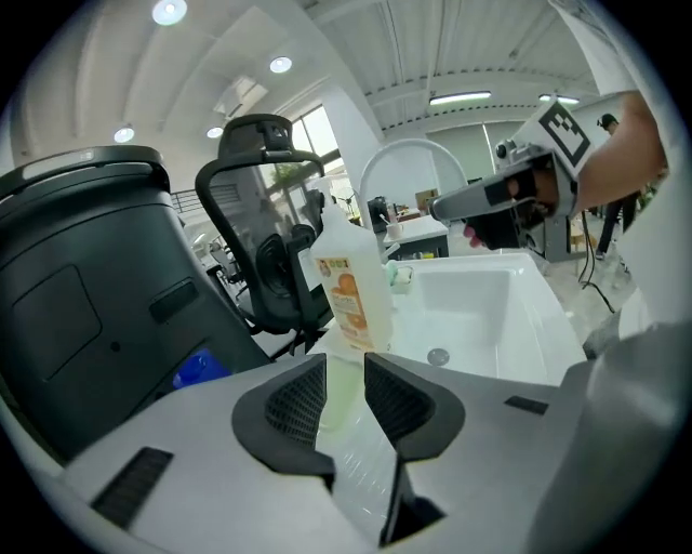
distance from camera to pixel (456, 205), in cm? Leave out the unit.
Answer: 13.4
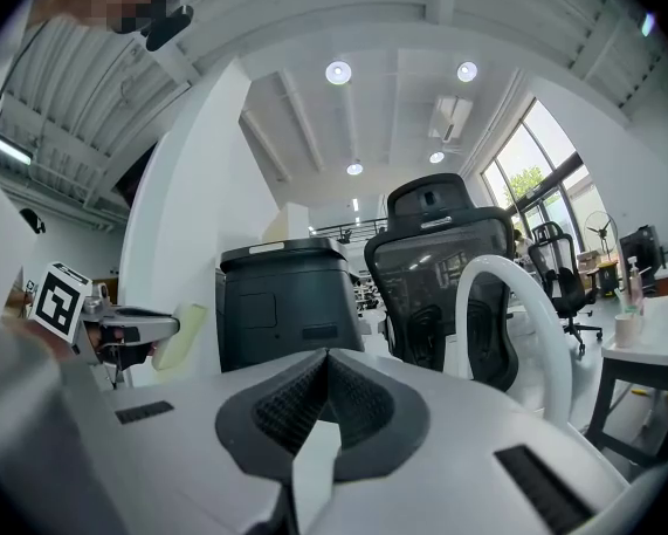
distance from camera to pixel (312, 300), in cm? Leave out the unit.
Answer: 60.6
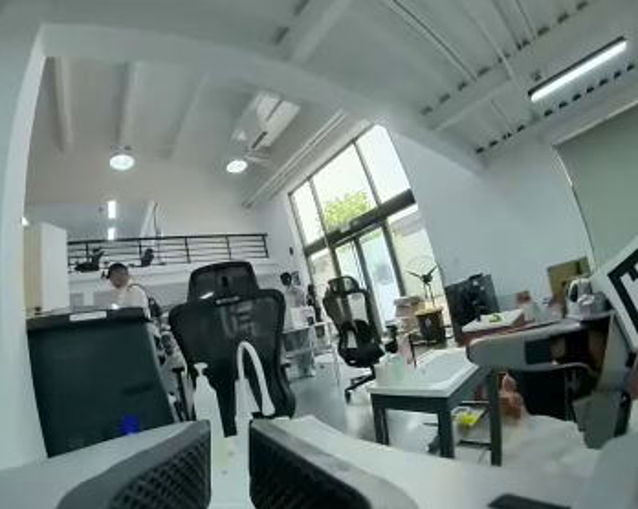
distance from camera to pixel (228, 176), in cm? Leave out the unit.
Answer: 733.8
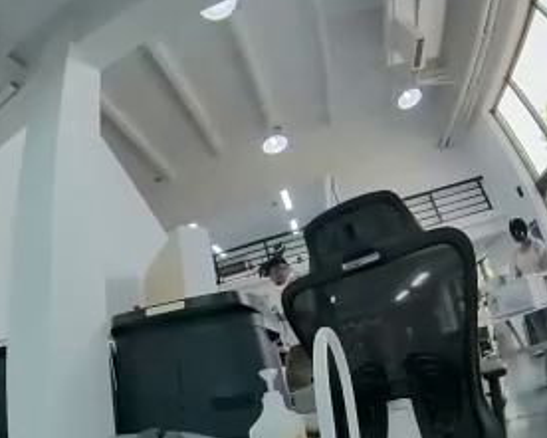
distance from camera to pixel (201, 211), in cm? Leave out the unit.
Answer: 652.3
